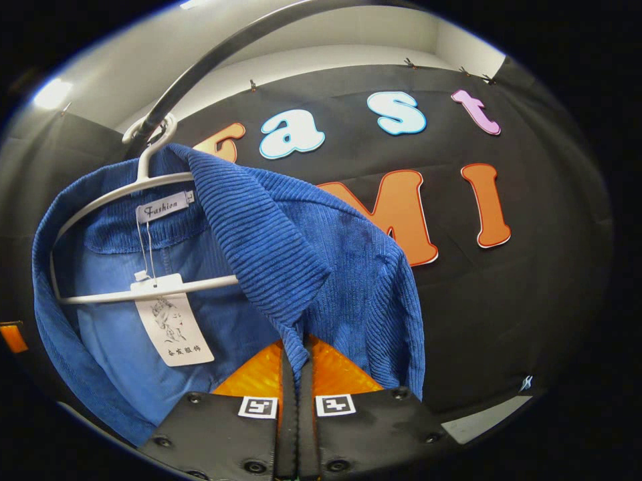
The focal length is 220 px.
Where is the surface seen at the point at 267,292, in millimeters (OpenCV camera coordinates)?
(-32, 36, 122)

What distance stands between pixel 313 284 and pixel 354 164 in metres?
0.605

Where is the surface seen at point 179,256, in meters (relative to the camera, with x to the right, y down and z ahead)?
(-0.113, 0.014, 0.145)

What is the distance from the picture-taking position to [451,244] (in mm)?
566

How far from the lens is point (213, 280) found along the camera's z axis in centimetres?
14.1

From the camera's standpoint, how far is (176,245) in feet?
0.475

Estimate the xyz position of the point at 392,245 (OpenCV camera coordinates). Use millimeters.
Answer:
(59, 4, 170)

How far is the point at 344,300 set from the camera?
6.08 inches

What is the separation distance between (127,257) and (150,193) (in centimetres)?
6.7

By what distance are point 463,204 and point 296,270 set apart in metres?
0.663

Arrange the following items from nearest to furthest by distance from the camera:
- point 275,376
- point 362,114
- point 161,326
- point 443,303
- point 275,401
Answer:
point 275,401 → point 275,376 → point 161,326 → point 443,303 → point 362,114

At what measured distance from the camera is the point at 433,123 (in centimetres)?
61.4

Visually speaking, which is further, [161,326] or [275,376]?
[161,326]

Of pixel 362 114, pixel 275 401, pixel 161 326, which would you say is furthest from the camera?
pixel 362 114

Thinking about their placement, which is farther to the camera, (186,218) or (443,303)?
(443,303)

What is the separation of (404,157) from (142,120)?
0.686 m

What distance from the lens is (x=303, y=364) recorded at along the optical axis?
3.91 inches

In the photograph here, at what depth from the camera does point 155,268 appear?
0.135 m

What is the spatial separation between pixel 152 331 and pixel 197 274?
7.4 centimetres

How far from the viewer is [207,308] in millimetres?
147

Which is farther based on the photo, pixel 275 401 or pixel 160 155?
pixel 160 155

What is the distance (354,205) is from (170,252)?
54.2 centimetres

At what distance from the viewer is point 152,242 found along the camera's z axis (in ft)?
0.444
